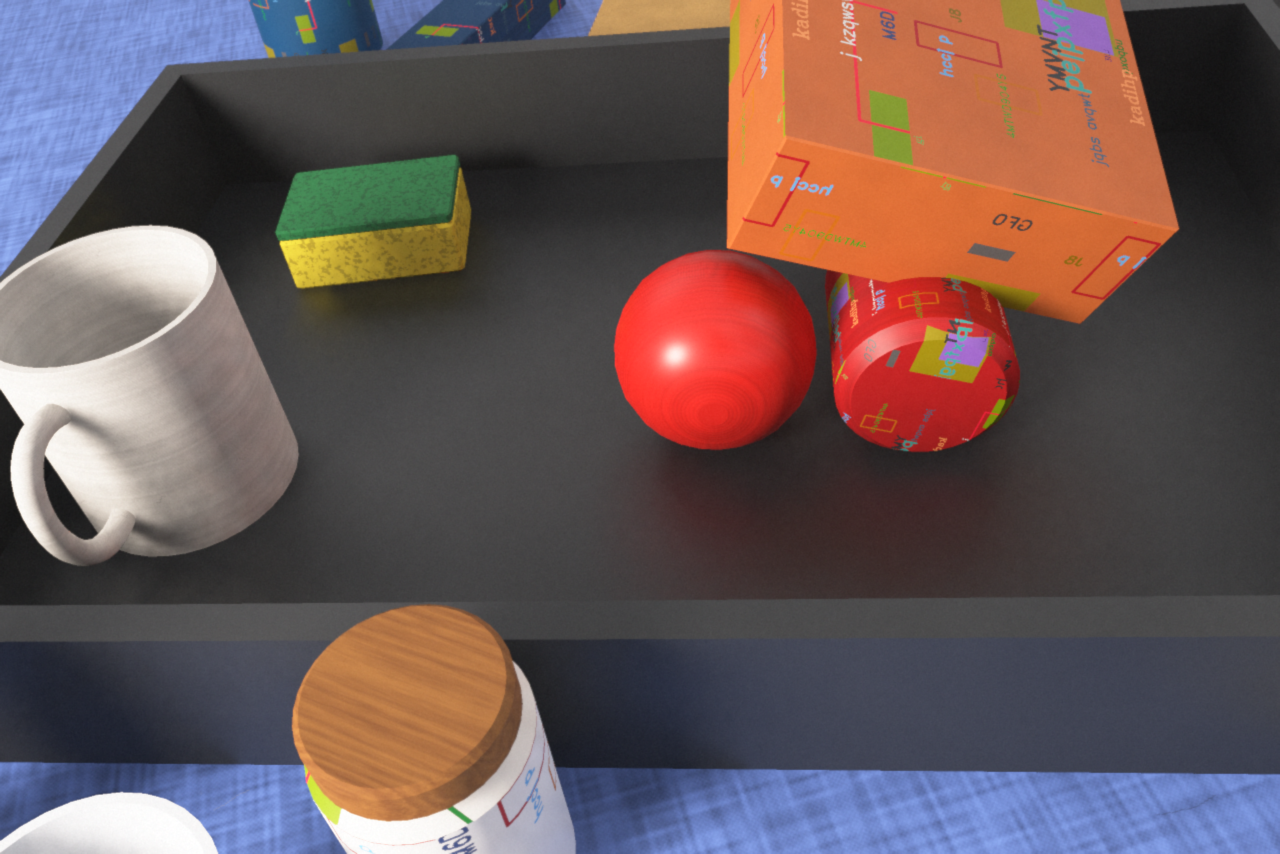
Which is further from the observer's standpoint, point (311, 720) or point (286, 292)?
point (286, 292)

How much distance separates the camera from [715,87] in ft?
2.027

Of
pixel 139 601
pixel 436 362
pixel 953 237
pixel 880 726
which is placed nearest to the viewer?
pixel 880 726

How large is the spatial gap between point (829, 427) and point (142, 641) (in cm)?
28.0

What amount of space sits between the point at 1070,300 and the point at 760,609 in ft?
0.672

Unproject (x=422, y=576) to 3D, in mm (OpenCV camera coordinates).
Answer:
(-87, 60, 444)

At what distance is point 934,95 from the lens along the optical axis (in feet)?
1.331

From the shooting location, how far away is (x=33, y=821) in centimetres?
29.3

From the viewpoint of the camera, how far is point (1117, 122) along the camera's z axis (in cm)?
42.6

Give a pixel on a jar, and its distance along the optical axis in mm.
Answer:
(919, 359), 423 mm

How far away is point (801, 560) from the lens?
430mm

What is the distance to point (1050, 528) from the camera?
0.429 metres

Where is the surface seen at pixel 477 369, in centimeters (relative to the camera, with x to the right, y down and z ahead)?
(-7.8, -2.7, 53.2)

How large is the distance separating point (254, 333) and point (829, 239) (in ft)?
1.017

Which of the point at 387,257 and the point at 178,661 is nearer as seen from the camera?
the point at 178,661

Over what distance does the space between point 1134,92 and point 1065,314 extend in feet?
0.295

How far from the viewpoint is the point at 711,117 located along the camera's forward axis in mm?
631

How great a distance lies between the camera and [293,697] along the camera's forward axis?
1.181 ft
